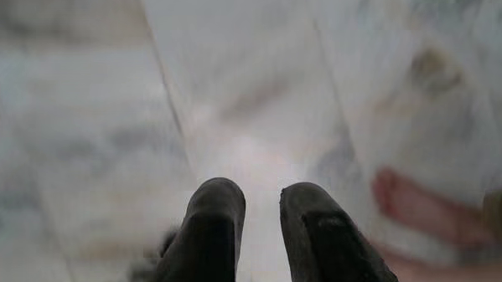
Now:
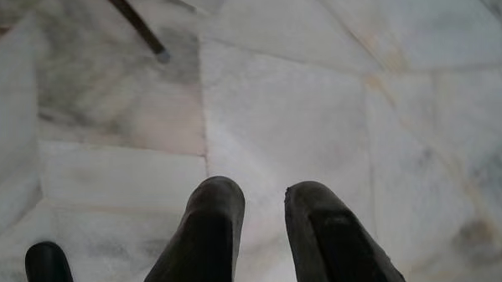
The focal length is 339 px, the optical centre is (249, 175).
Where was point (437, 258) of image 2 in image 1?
[396, 90]
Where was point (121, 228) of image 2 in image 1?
[84, 125]
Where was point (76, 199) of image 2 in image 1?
[34, 107]
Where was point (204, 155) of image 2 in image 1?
[147, 38]
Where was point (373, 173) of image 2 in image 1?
[315, 21]
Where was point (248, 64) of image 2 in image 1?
out of view
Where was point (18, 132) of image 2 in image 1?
out of view
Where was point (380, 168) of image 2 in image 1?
[320, 14]
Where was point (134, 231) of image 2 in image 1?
[97, 125]
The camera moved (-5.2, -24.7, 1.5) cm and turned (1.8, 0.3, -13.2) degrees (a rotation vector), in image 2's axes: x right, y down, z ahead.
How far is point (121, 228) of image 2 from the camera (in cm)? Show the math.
Match in image 1: (84, 125)
Lens distortion: small
Corrected for the turn = (84, 125) rotated by (-1.8, -0.3, 13.2) degrees = (97, 99)
Disparity in y = 99 - 228 = -129 px
Pixels from centre = 99 - 175 = -76 px
Depth = (focal length * move down - pixels from centre * move ahead) / disparity = (339 * (-24.7) - (-76) * 1.5) / (-129) = (-8373.3 - (-114)) / (-129) = -8259.3 / (-129) = 64.0 cm
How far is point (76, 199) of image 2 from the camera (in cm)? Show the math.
Match in image 1: (34, 107)
Lens distortion: small
Corrected for the turn = (34, 107) rotated by (-1.8, -0.3, 13.2) degrees = (53, 71)
Disparity in y = 71 - 199 = -128 px
Pixels from centre = 71 - 175 = -104 px
Depth = (focal length * move down - pixels from centre * move ahead) / disparity = (339 * (-24.7) - (-104) * 1.5) / (-128) = (-8373.3 - (-156)) / (-128) = -8217.3 / (-128) = 64.2 cm
